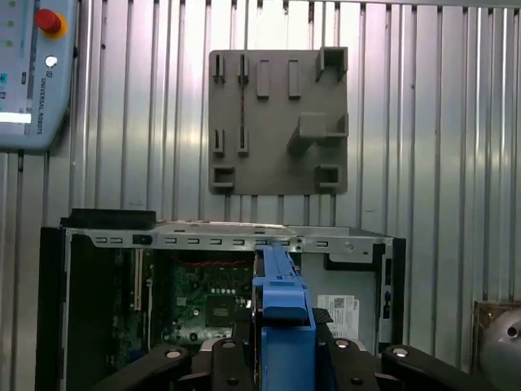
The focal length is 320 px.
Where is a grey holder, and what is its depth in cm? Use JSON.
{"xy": [278, 118], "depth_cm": 48.3}
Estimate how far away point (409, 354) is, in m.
0.107
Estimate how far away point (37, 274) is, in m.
0.488
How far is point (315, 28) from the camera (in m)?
0.497
